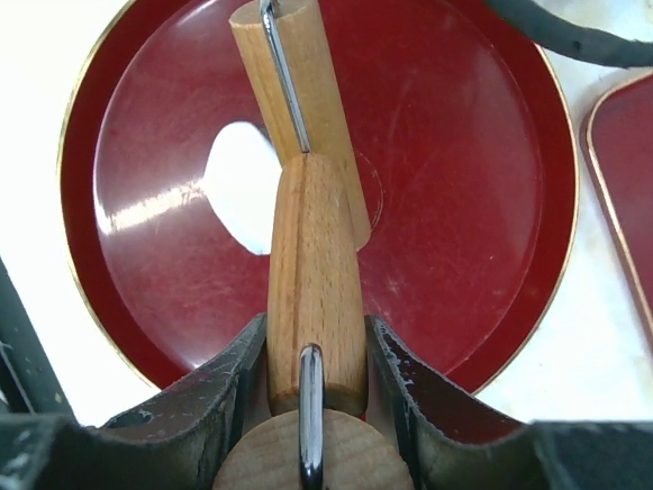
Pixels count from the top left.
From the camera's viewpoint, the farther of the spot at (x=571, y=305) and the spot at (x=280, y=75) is the spot at (x=571, y=305).
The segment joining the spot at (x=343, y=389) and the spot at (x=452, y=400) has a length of 0.02 m.
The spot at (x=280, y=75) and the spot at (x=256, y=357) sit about 0.09 m from each other.
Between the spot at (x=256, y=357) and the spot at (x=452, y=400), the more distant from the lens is the spot at (x=256, y=357).
